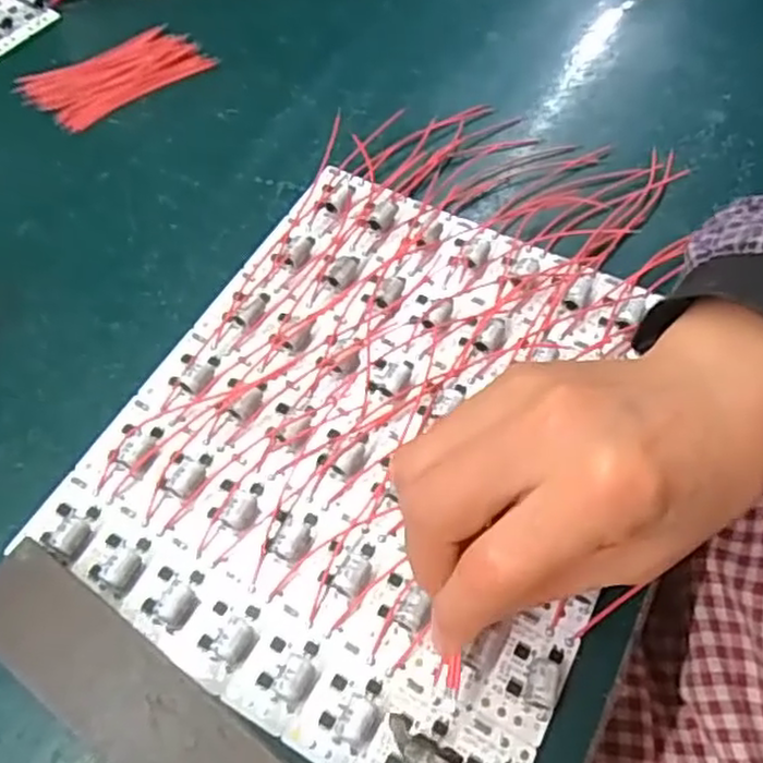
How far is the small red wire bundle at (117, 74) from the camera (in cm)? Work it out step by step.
Endpoints: (37, 109), (199, 48)
Real size ≈ 10.4 cm
Size in pixels = sqrt((199 - 37)^2 + (109 - 48)^2) = 173 px
Focal length ≈ 740 px
Distance from the camera = focal length * real size / size in pixels = 740 * 10.4 / 173 = 44.5 cm
